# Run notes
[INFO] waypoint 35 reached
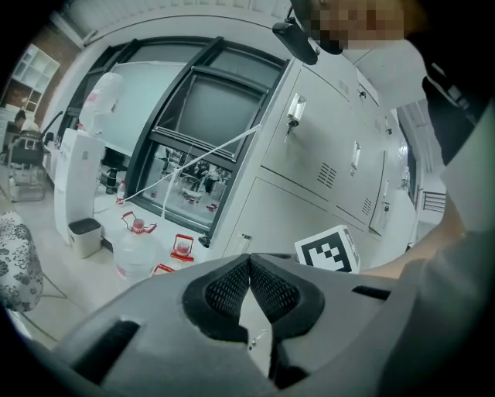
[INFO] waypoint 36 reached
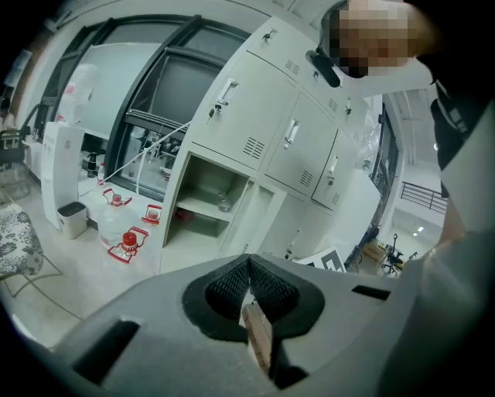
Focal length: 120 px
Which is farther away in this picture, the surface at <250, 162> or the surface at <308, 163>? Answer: The surface at <308, 163>.
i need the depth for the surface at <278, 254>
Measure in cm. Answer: 61.3 cm.
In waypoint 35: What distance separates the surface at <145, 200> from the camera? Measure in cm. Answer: 98.1 cm.
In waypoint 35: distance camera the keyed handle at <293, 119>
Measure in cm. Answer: 28.8 cm.
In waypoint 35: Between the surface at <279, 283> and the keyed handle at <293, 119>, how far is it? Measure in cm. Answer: 37.5 cm.
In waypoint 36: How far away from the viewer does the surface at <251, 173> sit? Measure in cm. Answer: 44.4 cm.
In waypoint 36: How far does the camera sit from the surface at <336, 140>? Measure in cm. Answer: 51.6 cm.
